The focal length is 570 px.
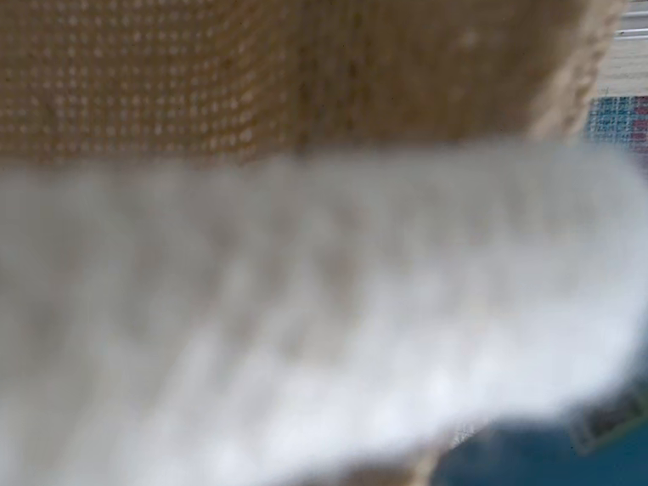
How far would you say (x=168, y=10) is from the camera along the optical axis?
80 mm

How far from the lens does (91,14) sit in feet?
0.271

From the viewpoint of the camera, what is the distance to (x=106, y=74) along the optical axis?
0.271 feet

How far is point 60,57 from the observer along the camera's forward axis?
0.083 m

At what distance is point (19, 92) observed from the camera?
0.084 m
